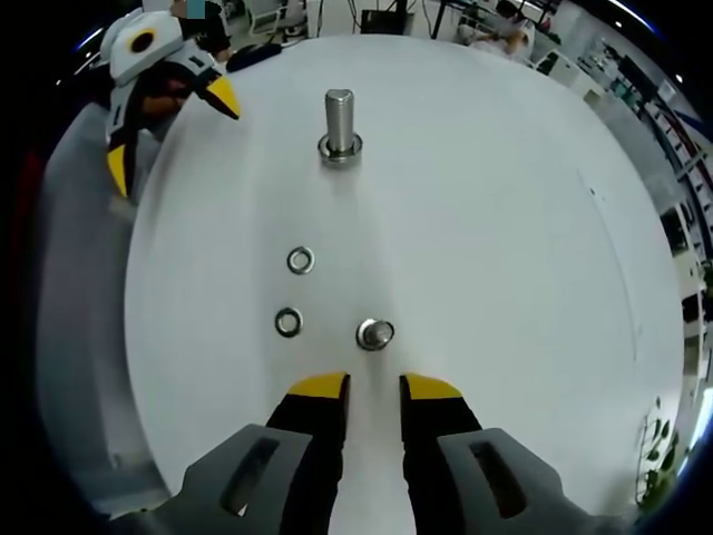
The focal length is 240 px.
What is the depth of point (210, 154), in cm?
18.9
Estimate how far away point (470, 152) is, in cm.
20.0
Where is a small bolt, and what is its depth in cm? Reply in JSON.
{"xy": [375, 333], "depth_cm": 14.6}
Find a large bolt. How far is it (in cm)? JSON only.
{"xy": [340, 120], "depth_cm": 13.9}
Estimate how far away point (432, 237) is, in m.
0.167
